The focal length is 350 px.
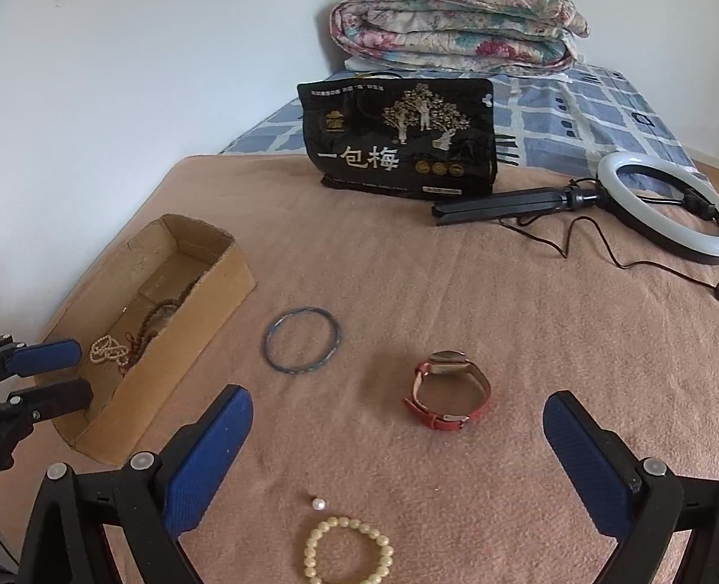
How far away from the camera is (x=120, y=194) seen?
50.8 centimetres

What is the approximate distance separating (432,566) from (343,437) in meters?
0.115

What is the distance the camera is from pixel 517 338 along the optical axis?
27.3 centimetres

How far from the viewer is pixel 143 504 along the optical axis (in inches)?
2.10

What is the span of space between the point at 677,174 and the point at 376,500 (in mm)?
634

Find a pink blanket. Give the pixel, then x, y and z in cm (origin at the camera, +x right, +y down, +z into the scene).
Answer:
[506, 323], at (12.6, 2.8, 28.5)

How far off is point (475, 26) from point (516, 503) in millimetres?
1051

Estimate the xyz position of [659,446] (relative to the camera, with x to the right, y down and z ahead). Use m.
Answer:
(0.226, 0.123, 0.178)

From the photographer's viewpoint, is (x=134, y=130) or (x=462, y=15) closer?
(x=134, y=130)

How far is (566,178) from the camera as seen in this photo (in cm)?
41.0

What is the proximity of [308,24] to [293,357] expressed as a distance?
3.281 feet

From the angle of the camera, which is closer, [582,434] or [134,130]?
[582,434]

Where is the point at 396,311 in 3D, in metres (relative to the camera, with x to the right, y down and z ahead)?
(0.033, 0.017, 0.315)

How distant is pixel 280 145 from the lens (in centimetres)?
62.9

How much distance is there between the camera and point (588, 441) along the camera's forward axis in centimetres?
7.1

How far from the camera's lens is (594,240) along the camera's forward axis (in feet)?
1.078

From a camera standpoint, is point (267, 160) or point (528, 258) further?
point (267, 160)

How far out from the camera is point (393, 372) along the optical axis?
0.275 metres
